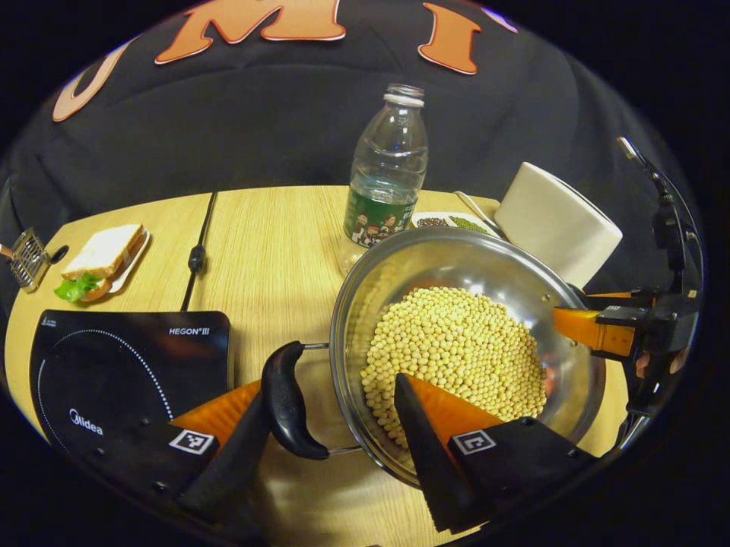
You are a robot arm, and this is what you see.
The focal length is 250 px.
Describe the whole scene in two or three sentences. A robot's black and orange grippers reach over a light wooden table, where a large metal pot holds many pale yellow beans. A black induction cooktop and a sandwich are on the left, with a clear bottle and a white object further back. A dark cloth with large orange letters hangs behind the table.
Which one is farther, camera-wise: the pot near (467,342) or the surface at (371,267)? The pot near (467,342)
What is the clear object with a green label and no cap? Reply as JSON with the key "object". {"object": "bottle"}
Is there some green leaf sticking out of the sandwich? Yes, there is.
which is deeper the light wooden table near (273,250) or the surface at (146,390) The light wooden table near (273,250)
